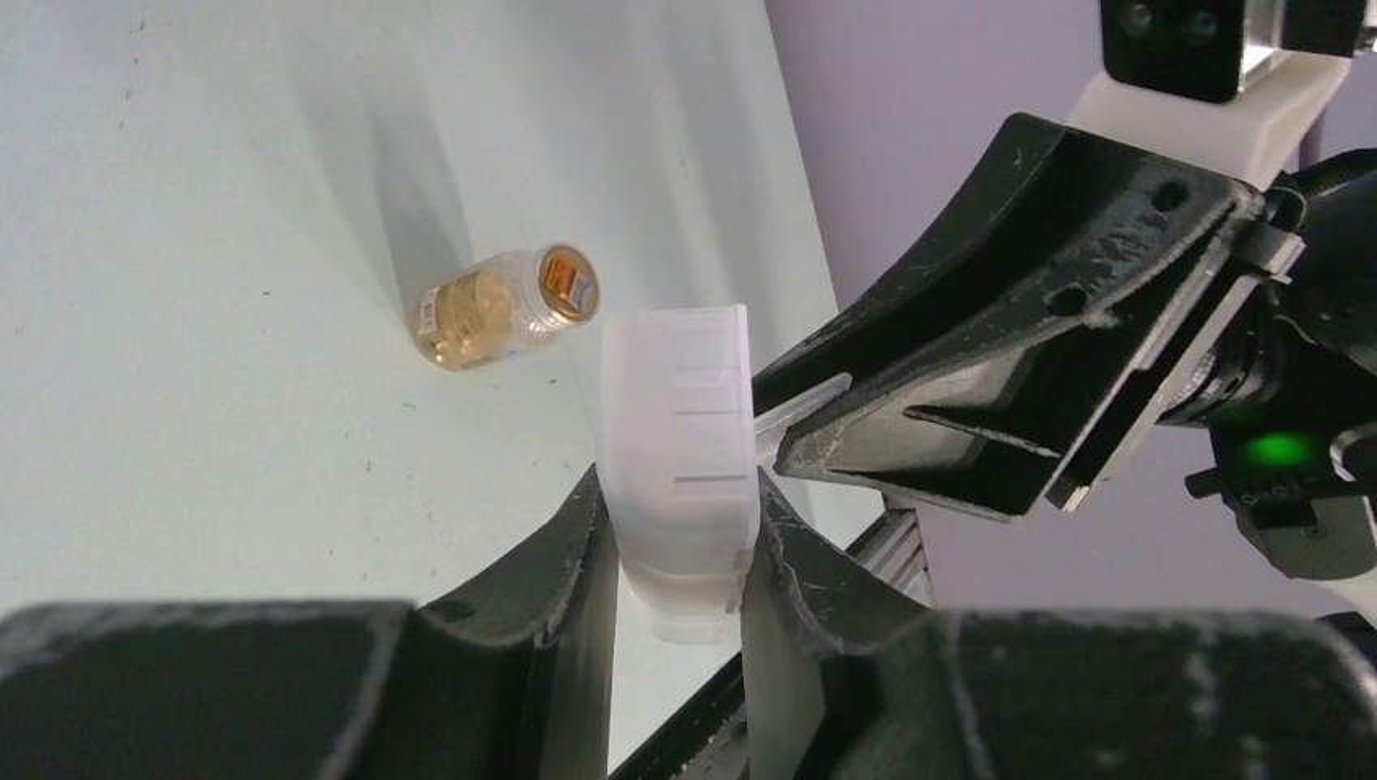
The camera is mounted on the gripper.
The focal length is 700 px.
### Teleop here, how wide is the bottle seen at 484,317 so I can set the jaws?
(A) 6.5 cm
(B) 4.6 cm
B

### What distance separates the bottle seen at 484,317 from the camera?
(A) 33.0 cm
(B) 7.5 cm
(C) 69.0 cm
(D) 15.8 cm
A

